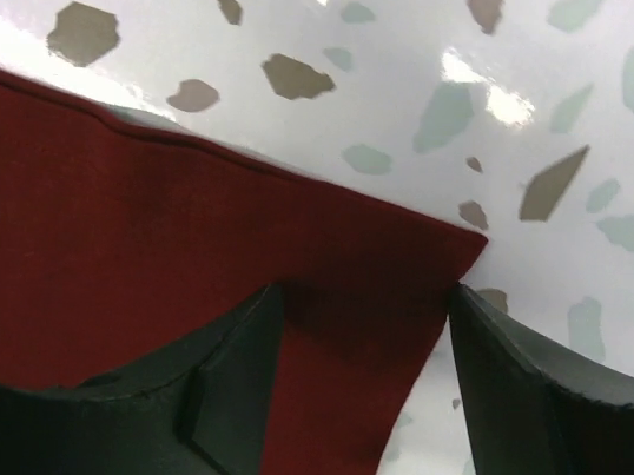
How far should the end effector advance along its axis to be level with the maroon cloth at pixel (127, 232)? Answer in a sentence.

Along where the gripper points, the separation between its tips and the maroon cloth at pixel (127, 232) is 12 mm.

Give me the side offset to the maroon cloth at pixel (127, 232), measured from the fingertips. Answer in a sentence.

The left/right gap between the gripper fingers and the maroon cloth at pixel (127, 232) measures 74 mm left.

